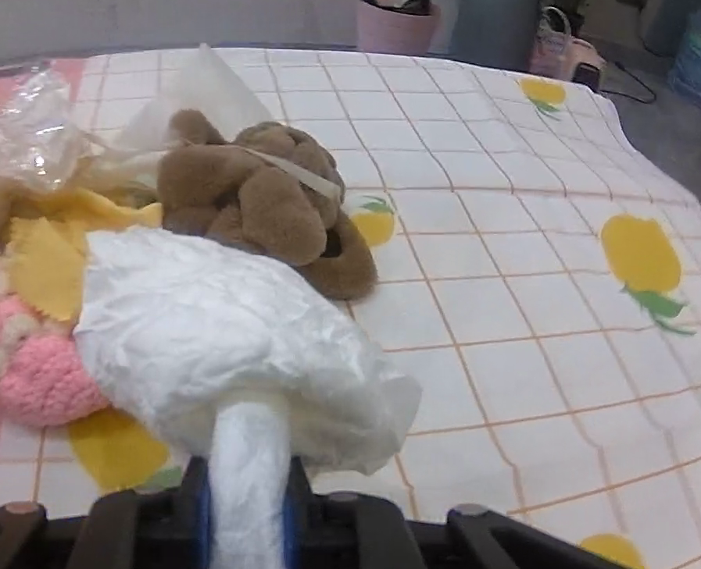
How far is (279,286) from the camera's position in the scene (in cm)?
13.3

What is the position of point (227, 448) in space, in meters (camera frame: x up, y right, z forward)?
(-0.032, -0.024, 0.110)

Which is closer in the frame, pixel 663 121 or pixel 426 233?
pixel 426 233

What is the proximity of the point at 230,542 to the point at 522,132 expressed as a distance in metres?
0.458

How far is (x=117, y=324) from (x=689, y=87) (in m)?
2.629

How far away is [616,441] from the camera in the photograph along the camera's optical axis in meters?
0.263

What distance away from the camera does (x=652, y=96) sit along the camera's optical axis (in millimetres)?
1991

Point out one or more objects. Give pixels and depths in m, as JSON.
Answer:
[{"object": "yellow cloth", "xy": [53, 261], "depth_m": 0.220}, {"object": "brown plush toy", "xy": [264, 193], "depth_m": 0.248}, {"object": "tablecloth", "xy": [569, 312], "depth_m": 0.326}, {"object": "crumpled white paper bag", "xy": [224, 327], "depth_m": 0.119}]

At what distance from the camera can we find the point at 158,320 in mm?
120

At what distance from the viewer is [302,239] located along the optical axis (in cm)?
24.7

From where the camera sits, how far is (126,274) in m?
0.131

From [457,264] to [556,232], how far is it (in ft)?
0.305

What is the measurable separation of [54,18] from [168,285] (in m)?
1.644

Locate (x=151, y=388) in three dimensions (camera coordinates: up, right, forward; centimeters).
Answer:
(-2.2, -4.2, 11.6)

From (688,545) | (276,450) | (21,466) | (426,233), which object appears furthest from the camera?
(426,233)

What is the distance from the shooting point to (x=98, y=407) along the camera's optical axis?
21.4cm

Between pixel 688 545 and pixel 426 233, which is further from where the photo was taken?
pixel 426 233

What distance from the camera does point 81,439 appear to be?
0.216 metres
